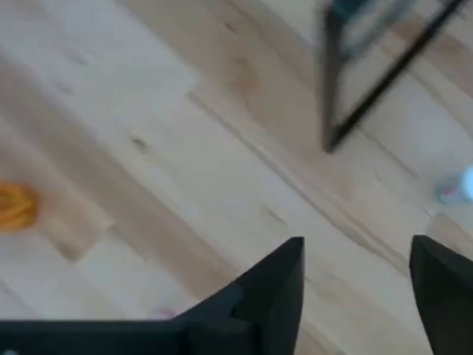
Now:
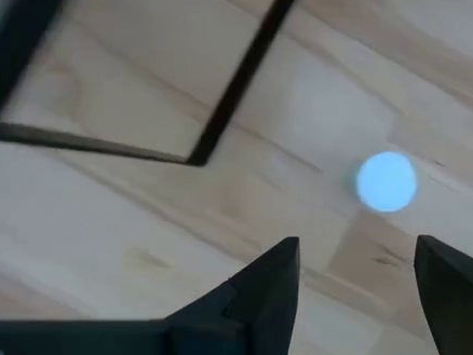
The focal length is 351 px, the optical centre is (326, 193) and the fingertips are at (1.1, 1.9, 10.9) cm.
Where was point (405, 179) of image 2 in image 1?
out of view
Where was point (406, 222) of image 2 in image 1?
out of view
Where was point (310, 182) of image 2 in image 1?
[408, 184]
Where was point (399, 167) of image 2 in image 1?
out of view
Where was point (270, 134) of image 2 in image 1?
[385, 142]
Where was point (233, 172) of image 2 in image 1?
[351, 164]
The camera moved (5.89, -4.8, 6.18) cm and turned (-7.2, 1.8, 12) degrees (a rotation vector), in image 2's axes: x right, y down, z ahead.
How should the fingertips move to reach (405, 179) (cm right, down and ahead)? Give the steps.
Same point in image 1: out of view, so can't triangulate
Estimated depth ≈ 15.1 cm
Right of the camera = (x - centre x) × depth / focal length = (405 - 326) × 15.1 / 351 = 3.4 cm
Down from the camera = (y - centre y) × depth / focal length = (179 - 193) × 15.1 / 351 = -0.6 cm
From the fingertips = (right, down, depth) - fingertips = (3.4, -0.6, 15.1) - (1.1, 1.9, 10.9) = (2.3, -2.5, 4.2) cm
Between the fingers? no
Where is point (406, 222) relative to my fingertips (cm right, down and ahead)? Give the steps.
Same point in image 1: out of view, so can't triangulate
Estimated depth ≈ 21.7 cm
Right of the camera = (x - centre x) × depth / focal length = (406 - 326) × 21.7 / 351 = 4.9 cm
Down from the camera = (y - centre y) × depth / focal length = (222 - 193) × 21.7 / 351 = 1.8 cm
From the fingertips = (right, down, depth) - fingertips = (4.9, 1.8, 21.7) - (1.1, 1.9, 10.9) = (3.8, -0.1, 10.8) cm
Between the fingers? no
